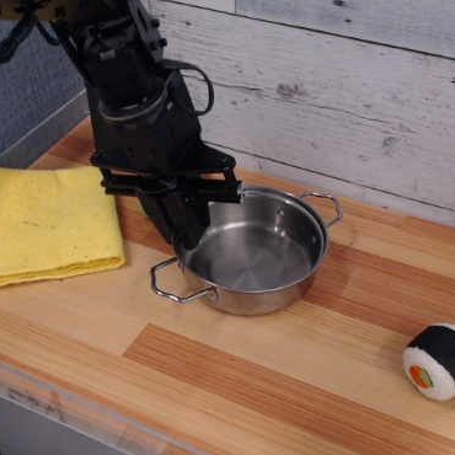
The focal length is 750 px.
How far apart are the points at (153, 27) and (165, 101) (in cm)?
4.0
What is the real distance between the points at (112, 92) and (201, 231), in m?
0.12
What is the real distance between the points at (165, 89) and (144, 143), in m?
0.03
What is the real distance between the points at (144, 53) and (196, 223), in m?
0.11
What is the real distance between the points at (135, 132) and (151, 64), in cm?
4.0
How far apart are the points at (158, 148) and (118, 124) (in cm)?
2.6
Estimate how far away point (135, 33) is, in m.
0.41
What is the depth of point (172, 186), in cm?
46.0
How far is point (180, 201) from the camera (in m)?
0.46
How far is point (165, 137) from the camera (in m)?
0.44
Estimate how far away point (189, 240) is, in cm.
48.6
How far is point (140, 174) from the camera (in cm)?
45.7
